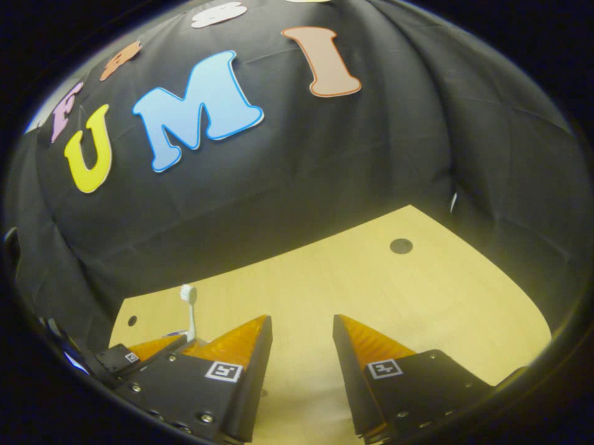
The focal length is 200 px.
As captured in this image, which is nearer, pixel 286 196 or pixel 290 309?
pixel 290 309

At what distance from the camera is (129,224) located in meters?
0.52

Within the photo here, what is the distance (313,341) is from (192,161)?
0.54 metres

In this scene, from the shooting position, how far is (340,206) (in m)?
0.56

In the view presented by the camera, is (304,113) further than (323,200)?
No

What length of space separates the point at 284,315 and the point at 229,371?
321 mm

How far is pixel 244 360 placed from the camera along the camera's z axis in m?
0.07

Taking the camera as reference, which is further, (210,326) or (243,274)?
(243,274)

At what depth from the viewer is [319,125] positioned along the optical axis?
45.4 cm

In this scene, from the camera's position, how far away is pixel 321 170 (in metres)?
0.51

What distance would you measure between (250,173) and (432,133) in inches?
21.67

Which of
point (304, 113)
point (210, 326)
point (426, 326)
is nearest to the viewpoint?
point (426, 326)

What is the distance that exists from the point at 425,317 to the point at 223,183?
1.826 ft

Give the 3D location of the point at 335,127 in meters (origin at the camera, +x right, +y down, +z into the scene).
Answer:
(0.097, -0.277, 0.459)

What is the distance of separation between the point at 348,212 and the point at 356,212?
0.03 metres

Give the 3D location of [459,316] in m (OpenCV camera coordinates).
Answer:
(0.278, 0.170, 0.224)

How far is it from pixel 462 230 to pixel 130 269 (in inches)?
50.36

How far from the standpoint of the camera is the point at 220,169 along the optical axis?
1.579 feet

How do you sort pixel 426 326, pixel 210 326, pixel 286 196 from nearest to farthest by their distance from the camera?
pixel 426 326
pixel 210 326
pixel 286 196

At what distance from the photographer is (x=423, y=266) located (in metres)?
0.35

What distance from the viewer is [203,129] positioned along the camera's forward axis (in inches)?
16.88

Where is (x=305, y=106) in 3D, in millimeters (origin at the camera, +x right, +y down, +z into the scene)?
(23, -324, 425)

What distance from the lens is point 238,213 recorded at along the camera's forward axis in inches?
21.18
